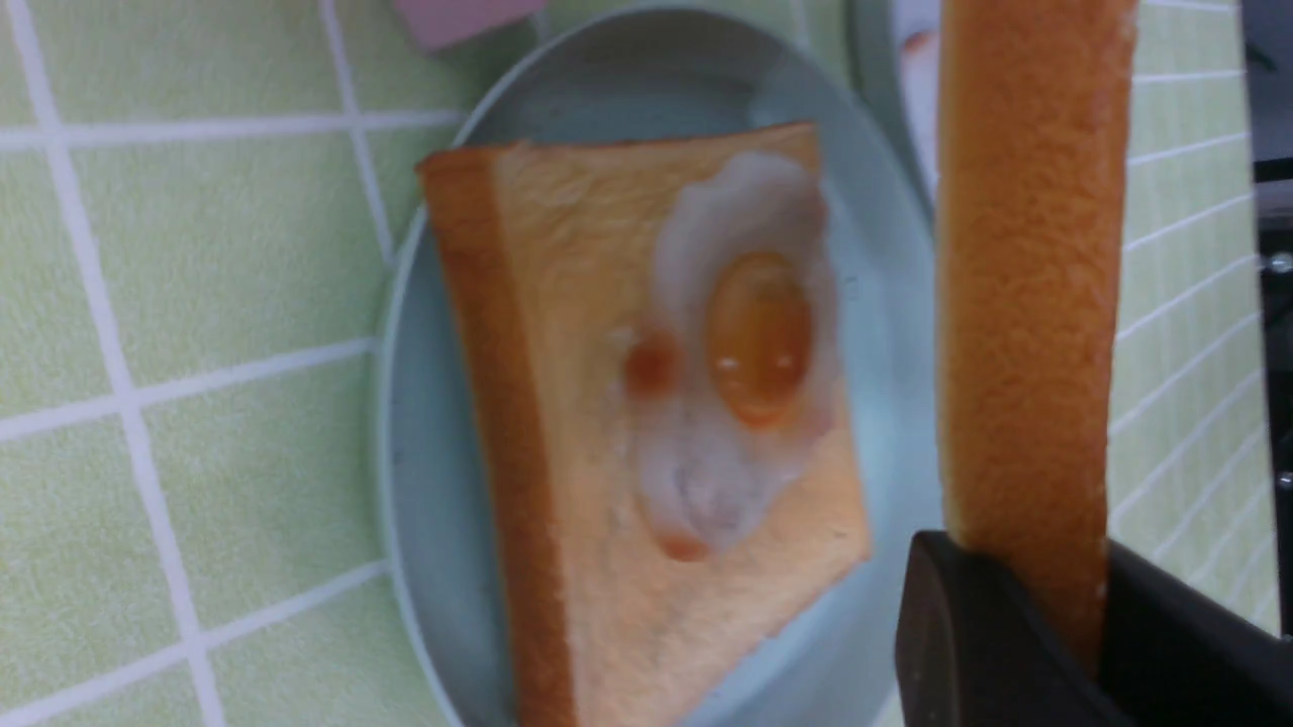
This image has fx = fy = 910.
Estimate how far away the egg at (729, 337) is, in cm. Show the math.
True span ≈ 7.9 cm
Opposite edges: (724, 166), (735, 542)
Span in the image = √((735 − 724)² + (542 − 166)²) = 376 px
Depth = focal length × true span / span in the image = 910 × 7.9 / 376 = 19.1 cm
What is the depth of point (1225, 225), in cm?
59.6
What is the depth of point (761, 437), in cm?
19.8
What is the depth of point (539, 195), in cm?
14.7
